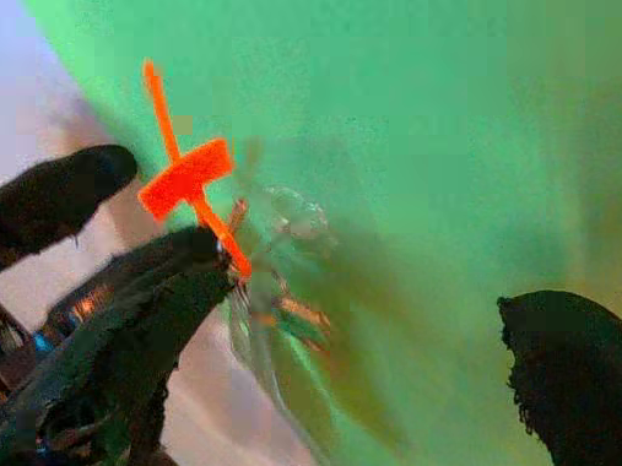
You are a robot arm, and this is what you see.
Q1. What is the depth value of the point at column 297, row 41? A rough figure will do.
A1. About 10 centimeters from the camera.

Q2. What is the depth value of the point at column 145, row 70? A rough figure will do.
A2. About 14 centimeters from the camera.

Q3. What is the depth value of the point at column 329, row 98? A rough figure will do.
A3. About 11 centimeters from the camera.

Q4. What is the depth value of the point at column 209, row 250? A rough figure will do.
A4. About 14 centimeters from the camera.

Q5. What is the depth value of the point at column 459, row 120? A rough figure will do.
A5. About 9 centimeters from the camera.

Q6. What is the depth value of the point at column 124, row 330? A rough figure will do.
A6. About 7 centimeters from the camera.

